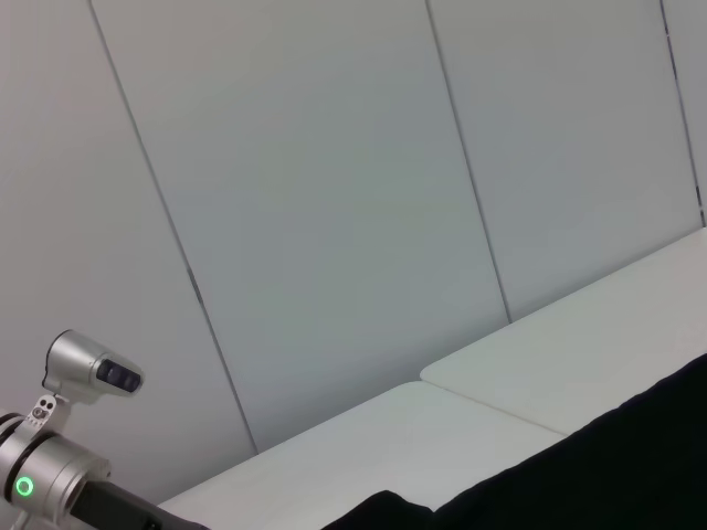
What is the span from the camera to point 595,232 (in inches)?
39.48

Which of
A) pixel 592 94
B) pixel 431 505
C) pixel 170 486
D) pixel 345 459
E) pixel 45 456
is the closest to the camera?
pixel 45 456

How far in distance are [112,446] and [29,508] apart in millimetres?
346

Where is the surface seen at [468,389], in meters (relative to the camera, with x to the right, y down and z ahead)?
(0.126, 0.141, 0.775)

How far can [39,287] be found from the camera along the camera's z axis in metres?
0.732

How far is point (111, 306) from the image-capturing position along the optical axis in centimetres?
76.3

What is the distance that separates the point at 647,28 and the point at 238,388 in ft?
2.536

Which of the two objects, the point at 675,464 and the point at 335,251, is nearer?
the point at 675,464

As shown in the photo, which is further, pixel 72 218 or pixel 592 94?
pixel 592 94

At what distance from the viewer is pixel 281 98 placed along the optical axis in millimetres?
799

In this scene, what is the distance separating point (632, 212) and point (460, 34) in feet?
1.275

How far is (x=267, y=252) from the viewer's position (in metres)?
0.820

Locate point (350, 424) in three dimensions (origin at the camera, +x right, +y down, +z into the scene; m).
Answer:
(-0.011, 0.184, 0.781)

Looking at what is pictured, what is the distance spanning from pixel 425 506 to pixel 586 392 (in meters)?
0.218

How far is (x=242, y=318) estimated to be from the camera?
820 mm

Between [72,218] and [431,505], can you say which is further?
[72,218]

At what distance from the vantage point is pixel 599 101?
97.2 cm

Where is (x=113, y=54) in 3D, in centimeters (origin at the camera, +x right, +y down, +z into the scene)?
(-26.5, -22.9, 72.6)

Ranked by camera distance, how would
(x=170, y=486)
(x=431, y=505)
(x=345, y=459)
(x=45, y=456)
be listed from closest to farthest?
(x=45, y=456) < (x=431, y=505) < (x=345, y=459) < (x=170, y=486)

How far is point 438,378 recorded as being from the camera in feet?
2.726

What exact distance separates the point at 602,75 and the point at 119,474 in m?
0.832

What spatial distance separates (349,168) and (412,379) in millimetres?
299

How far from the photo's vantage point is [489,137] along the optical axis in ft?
2.993
